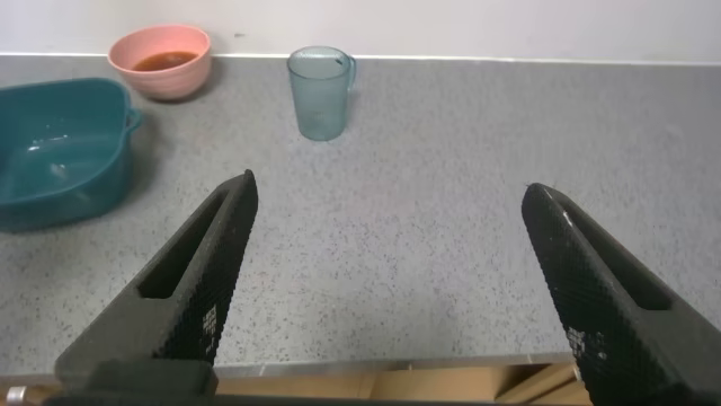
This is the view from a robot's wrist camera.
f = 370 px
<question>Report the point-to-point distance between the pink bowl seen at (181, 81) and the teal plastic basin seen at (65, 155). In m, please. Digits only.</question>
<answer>0.188</answer>
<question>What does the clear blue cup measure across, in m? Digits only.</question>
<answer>0.076</answer>
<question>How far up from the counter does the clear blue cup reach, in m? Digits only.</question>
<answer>0.109</answer>
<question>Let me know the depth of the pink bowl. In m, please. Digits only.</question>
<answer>0.546</answer>
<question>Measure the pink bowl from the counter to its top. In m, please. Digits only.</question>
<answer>0.064</answer>
